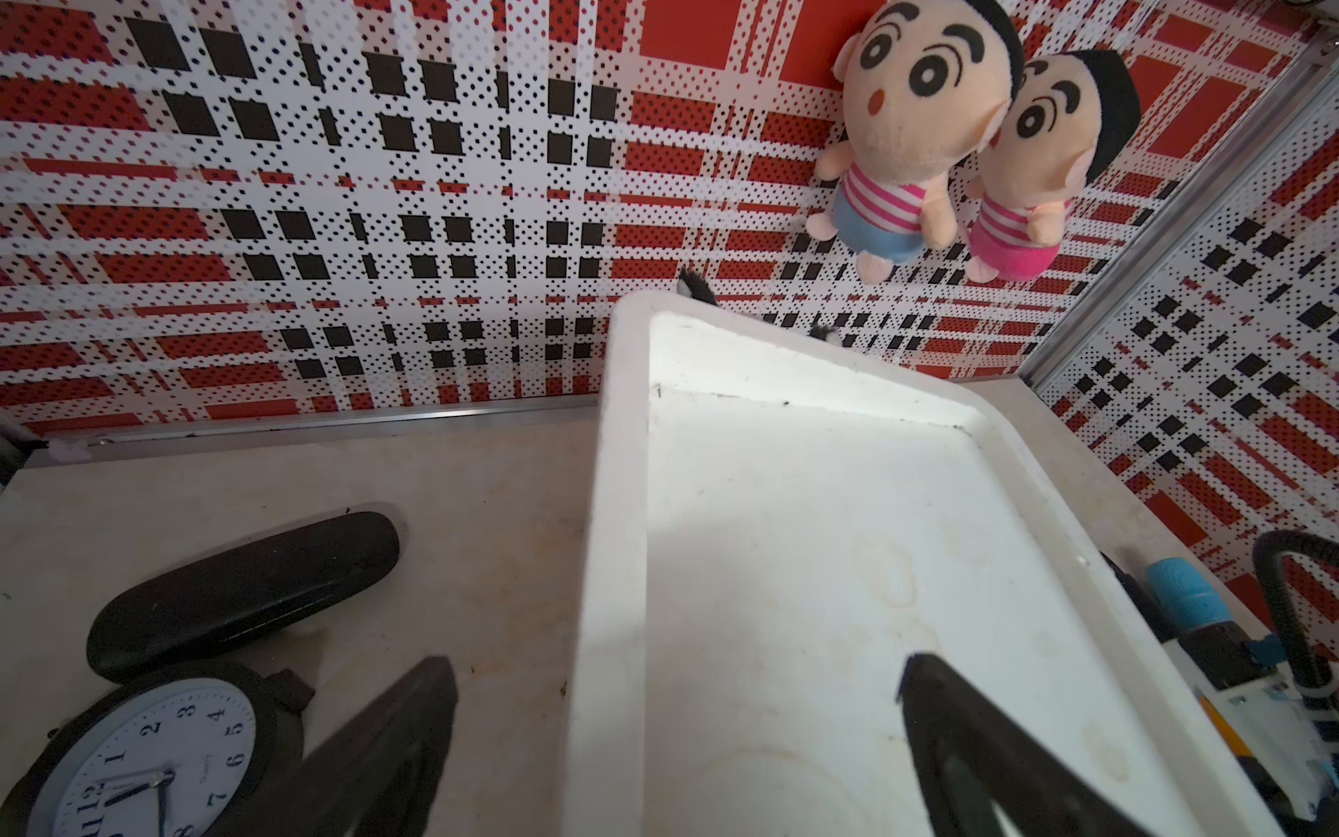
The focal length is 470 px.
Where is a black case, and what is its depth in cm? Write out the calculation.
Position in the image: (240, 579)
Edges: (226, 550), (257, 638)
Size in the image = √((257 − 226)² + (638 − 550)²) = 93 px
Actual size ≈ 5.8 cm
Distance from the camera = focal length × actual size ÷ size in the image = 470 × 5.8 ÷ 93 = 29.3 cm
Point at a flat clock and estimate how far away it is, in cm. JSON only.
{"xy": [144, 767], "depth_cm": 23.5}
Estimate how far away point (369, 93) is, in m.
0.297
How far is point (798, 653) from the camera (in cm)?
12.5
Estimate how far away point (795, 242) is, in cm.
48.3
